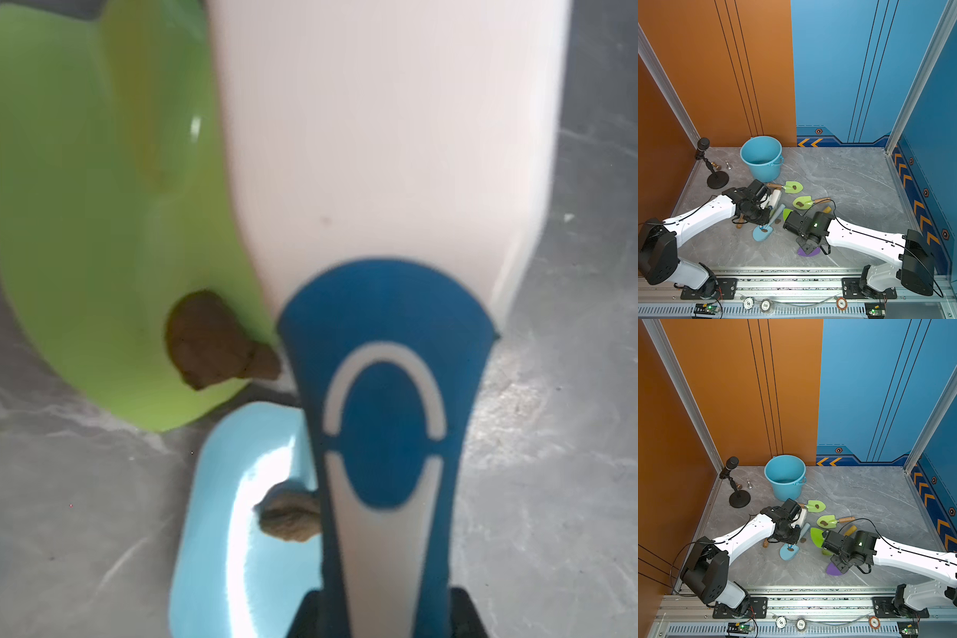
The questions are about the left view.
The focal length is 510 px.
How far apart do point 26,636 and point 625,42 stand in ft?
0.801

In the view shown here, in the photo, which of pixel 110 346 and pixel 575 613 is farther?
pixel 575 613

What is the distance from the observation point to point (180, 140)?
0.443ft

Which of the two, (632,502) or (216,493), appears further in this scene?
(632,502)

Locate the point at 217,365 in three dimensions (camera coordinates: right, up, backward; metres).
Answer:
(-0.026, -0.012, -0.142)

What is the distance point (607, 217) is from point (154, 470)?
15.5cm

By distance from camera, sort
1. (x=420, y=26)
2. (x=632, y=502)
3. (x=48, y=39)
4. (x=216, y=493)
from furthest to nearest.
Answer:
(x=632, y=502) > (x=216, y=493) > (x=48, y=39) > (x=420, y=26)

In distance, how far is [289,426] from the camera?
0.503ft

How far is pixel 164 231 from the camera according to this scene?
141 millimetres

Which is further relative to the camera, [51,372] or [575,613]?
[575,613]

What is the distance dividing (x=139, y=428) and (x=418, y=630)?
0.116 meters

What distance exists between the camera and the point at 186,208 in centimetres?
14.0

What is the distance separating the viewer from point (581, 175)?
0.481 feet

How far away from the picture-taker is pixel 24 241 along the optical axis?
13.8 cm

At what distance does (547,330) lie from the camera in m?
0.157

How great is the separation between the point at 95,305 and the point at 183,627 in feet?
0.290

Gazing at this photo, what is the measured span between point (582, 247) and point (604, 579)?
0.120 meters

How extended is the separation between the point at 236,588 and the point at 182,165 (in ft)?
0.377

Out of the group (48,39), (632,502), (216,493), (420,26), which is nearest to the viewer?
(420,26)

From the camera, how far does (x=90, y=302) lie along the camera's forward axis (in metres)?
0.143

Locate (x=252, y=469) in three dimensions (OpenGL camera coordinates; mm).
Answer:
(-18, -41, -153)

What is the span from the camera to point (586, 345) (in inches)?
6.27

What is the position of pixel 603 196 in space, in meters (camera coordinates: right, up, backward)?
(0.088, 0.035, -0.148)
